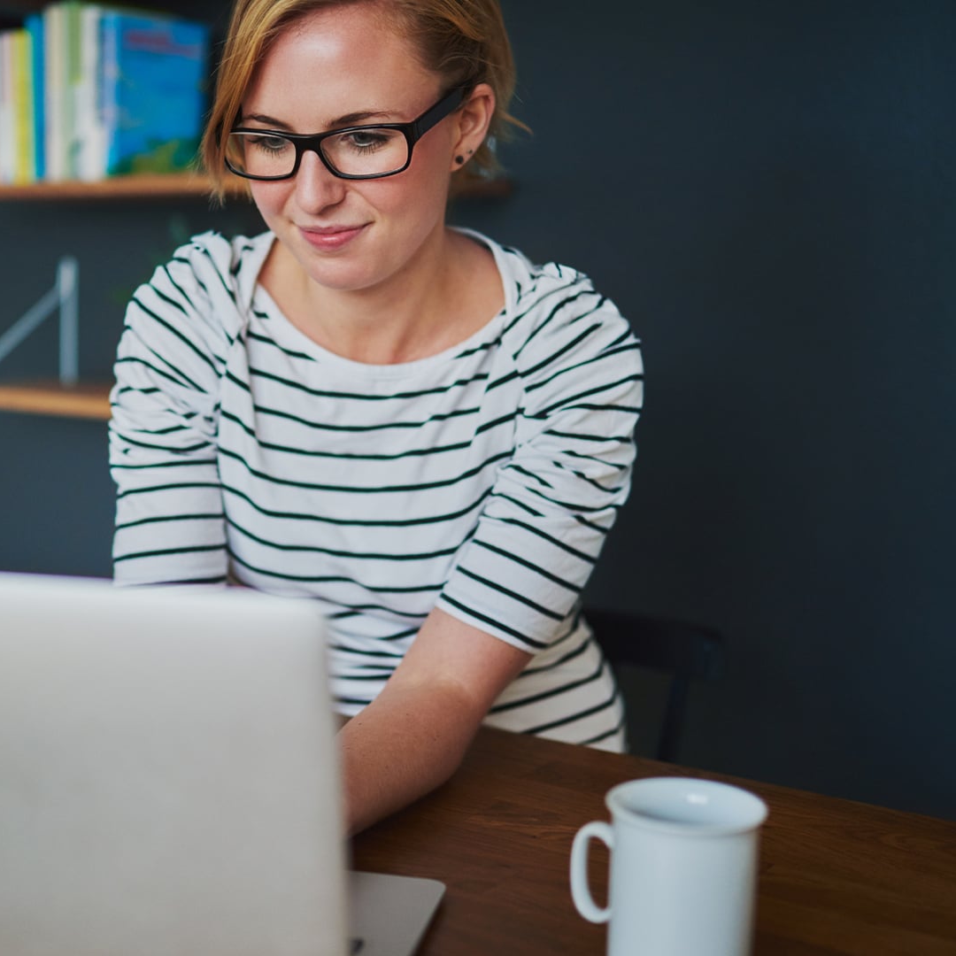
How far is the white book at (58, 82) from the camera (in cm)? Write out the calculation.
Opposite edges: (58, 4), (58, 181)
Real size ≈ 32.9 cm
Apparent size = 181 − 4 = 177 px
Focal length ≈ 1290 px
Depth = focal length × real size / apparent size = 1290 × 32.9 / 177 = 239.8 cm
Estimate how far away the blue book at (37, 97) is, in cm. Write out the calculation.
Opposite edges: (34, 14), (39, 179)
Real size ≈ 31.2 cm
Apparent size = √((39 − 34)² + (179 − 14)²) = 165 px
Depth = focal length × real size / apparent size = 1290 × 31.2 / 165 = 243.9 cm
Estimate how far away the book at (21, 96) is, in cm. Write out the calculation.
Opposite edges: (20, 29), (24, 183)
Real size ≈ 29.8 cm
Apparent size = √((24 − 20)² + (183 − 29)²) = 154 px
Depth = focal length × real size / apparent size = 1290 × 29.8 / 154 = 249.6 cm
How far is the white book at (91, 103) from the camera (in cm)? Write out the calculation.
Opposite edges: (91, 4), (90, 181)
Real size ≈ 32.2 cm
Apparent size = √((91 − 90)² + (181 − 4)²) = 177 px
Depth = focal length × real size / apparent size = 1290 × 32.2 / 177 = 234.7 cm
